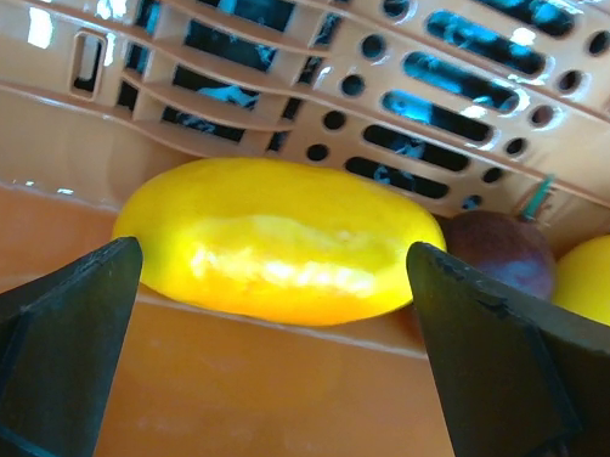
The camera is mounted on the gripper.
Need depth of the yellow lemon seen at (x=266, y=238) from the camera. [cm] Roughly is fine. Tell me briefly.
The yellow lemon seen at (x=266, y=238) appears at a camera distance of 15 cm.
